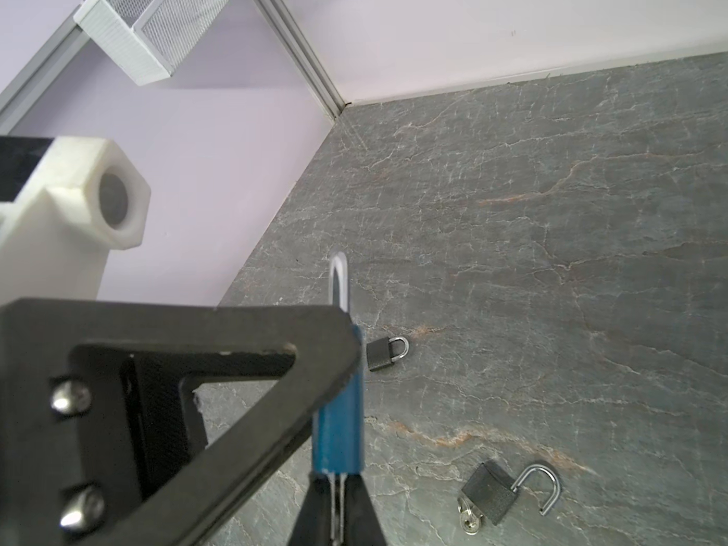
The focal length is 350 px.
Stretching a string straight from the camera to each, which of the closed black padlock at (385, 353) or the blue padlock at (339, 419) needs more string?

the closed black padlock

Does the blue padlock at (339, 419) fail to be farther from the lens than the closed black padlock at (385, 353)?

yes

